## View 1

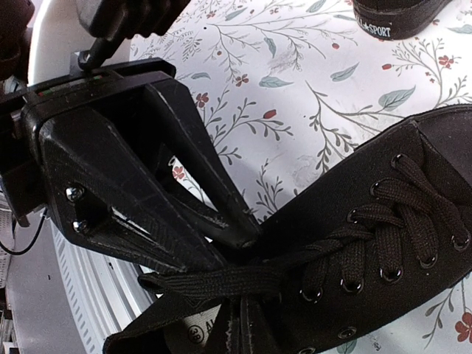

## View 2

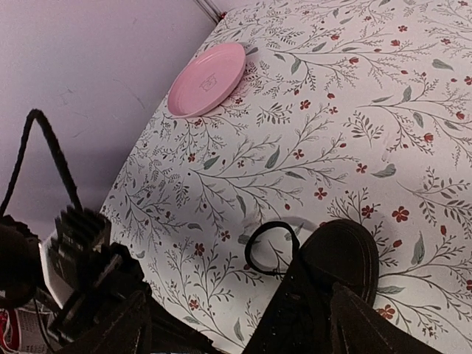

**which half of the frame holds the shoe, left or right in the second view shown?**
Right

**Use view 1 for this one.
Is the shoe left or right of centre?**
Right

